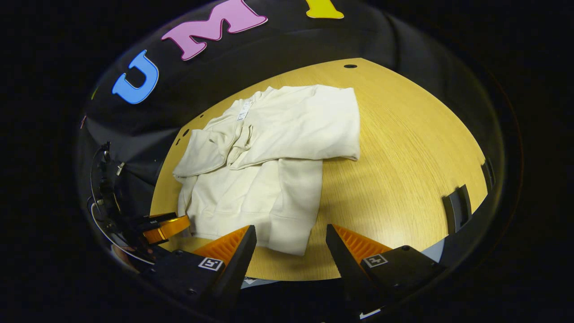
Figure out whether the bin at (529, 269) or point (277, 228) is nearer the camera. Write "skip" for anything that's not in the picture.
skip
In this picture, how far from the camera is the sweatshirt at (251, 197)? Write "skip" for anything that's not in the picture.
Roughly 21.7 cm from the viewpoint.
